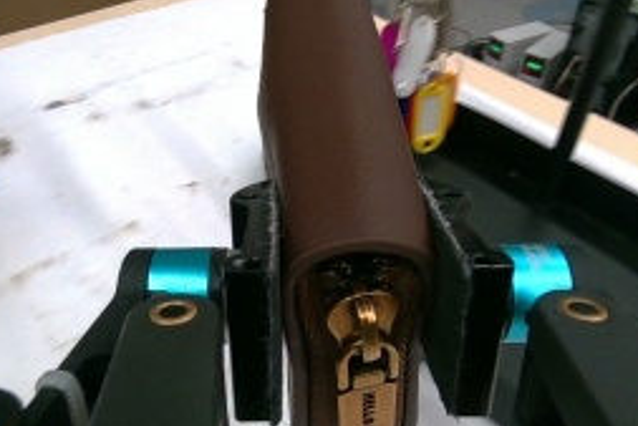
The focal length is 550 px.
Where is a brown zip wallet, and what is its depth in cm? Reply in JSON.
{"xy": [356, 258], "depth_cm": 9.7}
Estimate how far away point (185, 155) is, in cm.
38.5
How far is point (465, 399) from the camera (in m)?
0.091
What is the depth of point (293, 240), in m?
0.097
